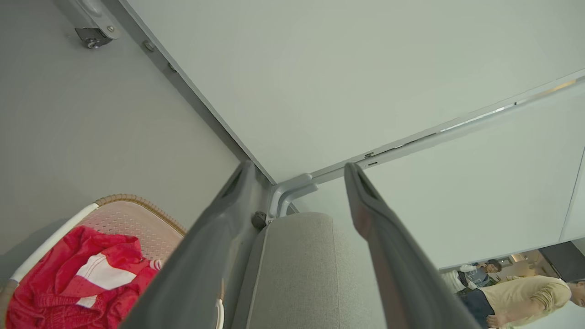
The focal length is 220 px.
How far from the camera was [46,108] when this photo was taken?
41.7 centimetres

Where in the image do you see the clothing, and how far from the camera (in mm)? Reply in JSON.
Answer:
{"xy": [69, 278], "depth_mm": 312}

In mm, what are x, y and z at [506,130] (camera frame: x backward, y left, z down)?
(-750, -746, -94)

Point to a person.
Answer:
[517, 297]

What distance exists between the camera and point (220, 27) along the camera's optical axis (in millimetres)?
615

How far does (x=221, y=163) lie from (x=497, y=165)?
1.06m

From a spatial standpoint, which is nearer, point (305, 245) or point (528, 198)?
point (305, 245)

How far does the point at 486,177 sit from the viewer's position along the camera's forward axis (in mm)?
882

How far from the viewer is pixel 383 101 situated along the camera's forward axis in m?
0.72

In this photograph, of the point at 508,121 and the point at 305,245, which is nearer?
the point at 305,245

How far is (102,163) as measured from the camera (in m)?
0.48

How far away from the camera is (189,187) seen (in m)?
0.66

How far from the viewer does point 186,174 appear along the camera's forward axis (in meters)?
0.67

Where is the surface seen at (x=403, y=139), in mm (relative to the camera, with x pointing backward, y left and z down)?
(-802, -401, -64)

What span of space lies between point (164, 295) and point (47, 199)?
0.52m

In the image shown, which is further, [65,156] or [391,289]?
[65,156]

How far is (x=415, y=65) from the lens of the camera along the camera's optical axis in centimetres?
64.4

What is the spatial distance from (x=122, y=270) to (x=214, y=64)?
573mm

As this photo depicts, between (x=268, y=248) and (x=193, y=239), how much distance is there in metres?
0.64
